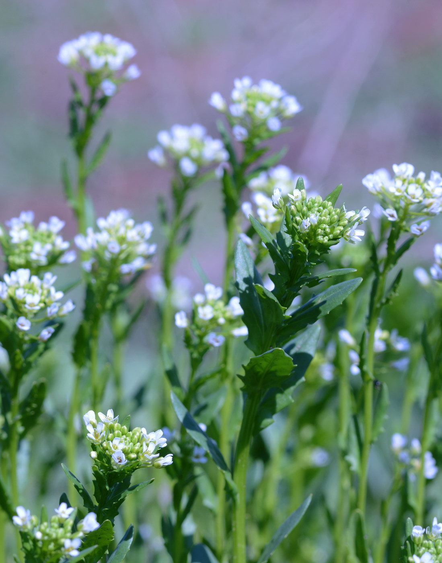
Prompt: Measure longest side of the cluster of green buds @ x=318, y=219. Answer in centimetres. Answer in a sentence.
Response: The longest side of the cluster of green buds @ x=318, y=219 is approximately 2.2 cm.

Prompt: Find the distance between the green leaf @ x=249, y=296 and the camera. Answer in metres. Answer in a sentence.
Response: From the viewpoint of this photo, the green leaf @ x=249, y=296 is 0.225 m away.

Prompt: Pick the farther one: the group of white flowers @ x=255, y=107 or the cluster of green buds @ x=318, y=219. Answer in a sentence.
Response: For the group of white flowers @ x=255, y=107 versus the cluster of green buds @ x=318, y=219, the deeper object is the group of white flowers.

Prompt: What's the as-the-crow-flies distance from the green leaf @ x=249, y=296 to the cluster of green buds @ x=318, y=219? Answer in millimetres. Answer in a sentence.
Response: A string stretched from the green leaf @ x=249, y=296 to the cluster of green buds @ x=318, y=219 would measure 26 mm.

